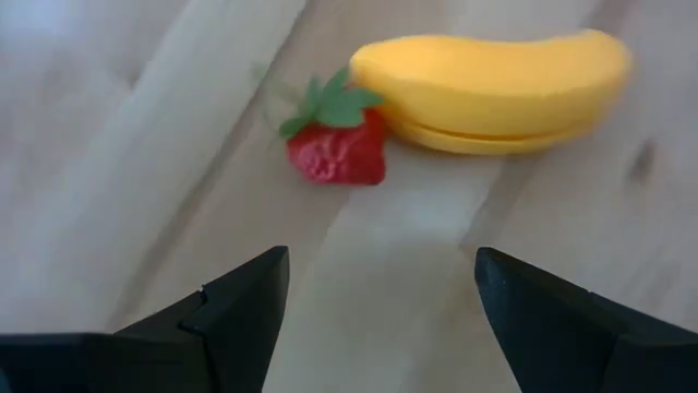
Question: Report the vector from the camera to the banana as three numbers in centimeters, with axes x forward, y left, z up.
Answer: (10.4, -3.9, 3.0)

